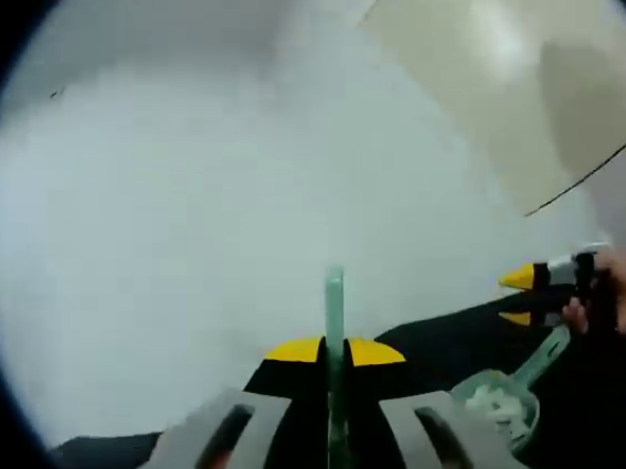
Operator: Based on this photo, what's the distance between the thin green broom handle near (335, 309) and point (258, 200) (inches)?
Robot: 27.1 in.
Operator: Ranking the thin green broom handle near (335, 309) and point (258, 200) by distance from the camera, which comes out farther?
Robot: Point (258, 200).
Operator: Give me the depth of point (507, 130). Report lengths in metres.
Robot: 0.317 m.
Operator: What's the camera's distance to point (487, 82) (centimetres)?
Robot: 31.1 cm.
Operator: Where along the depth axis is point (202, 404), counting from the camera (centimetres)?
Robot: 42.8 cm.
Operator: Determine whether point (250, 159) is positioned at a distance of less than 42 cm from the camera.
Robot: No.
